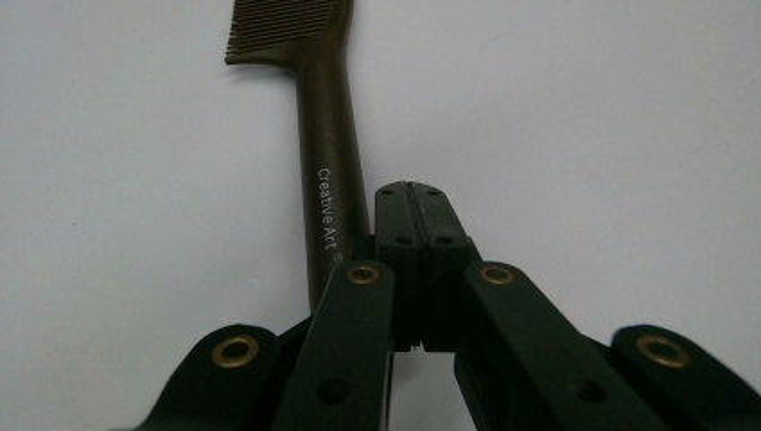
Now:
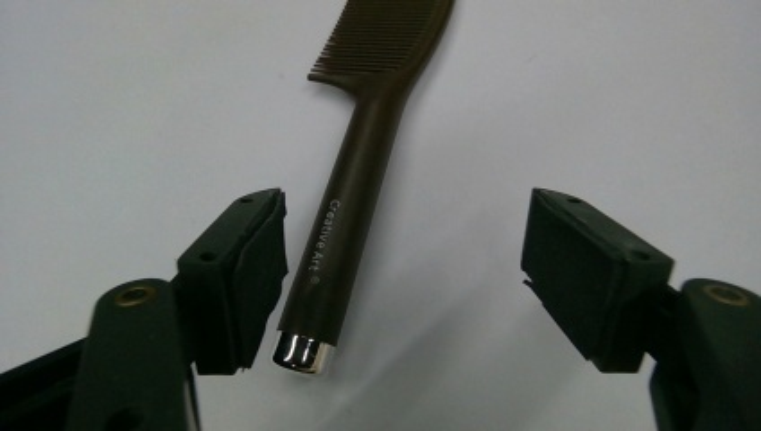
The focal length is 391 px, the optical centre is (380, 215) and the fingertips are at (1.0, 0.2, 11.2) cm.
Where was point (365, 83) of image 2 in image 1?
[296, 50]
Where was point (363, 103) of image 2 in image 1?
[306, 67]
